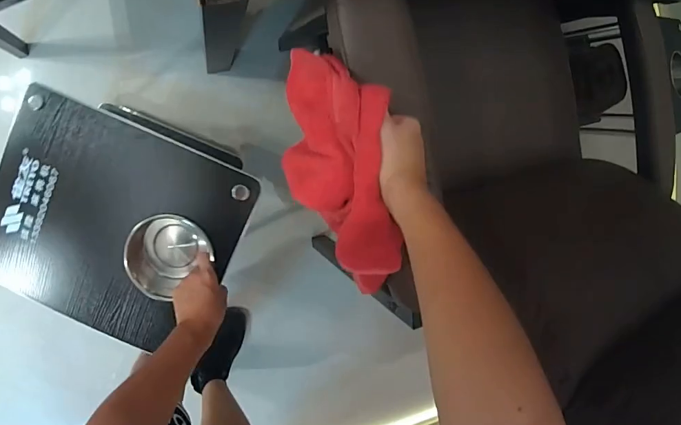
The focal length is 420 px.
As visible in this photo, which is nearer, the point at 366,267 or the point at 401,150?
the point at 401,150

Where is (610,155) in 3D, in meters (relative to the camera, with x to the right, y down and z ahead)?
(0.624, -0.119, 0.816)

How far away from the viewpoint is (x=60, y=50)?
900mm

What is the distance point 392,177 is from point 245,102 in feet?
2.679

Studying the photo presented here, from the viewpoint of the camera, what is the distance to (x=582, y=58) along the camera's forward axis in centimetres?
108.1

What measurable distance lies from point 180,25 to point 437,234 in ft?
3.190

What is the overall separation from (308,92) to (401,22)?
0.437ft

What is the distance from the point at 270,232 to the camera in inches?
47.45

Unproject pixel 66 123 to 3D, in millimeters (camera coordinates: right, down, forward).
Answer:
(-393, -128, 508)

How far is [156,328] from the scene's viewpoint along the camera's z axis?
60.8 cm

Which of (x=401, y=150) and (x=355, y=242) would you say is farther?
(x=355, y=242)

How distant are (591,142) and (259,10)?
0.896 metres

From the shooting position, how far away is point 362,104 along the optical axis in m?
0.382

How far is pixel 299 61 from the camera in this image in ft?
1.487

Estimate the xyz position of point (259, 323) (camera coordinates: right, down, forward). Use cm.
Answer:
(-23.8, 34.0, 123.8)

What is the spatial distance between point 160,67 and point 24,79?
394 mm

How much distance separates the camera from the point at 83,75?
941mm

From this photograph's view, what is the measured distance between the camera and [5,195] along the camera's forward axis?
19.59 inches

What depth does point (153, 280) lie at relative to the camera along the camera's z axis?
58.5cm

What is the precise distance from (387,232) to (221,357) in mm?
891
